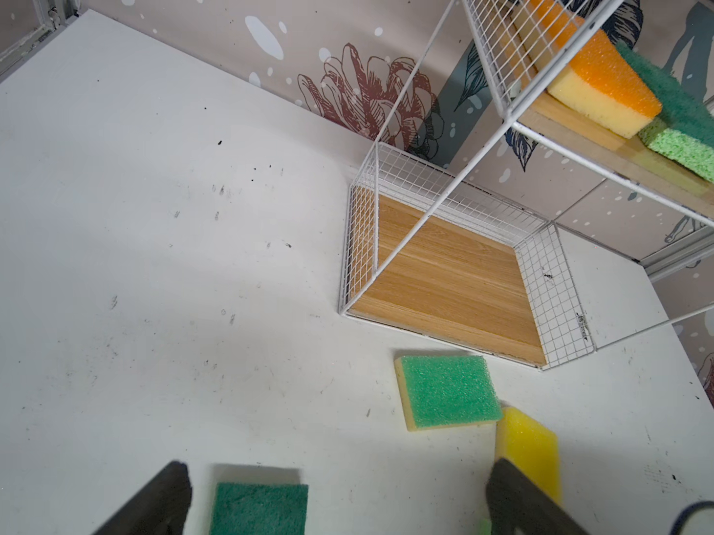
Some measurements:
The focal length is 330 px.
### Would pushing the yellow sponge near <526, 442> to the left, as seen from the camera, move it toward the lighter green sponge near <685, 135>?
No

### In a selfie-style mirrored version of this photo, is the lighter green sponge near <685, 135> on the left side?
Yes

### To keep the yellow sponge near <526, 442> in the shot while discarding one half, right or left, which half goes?
Left

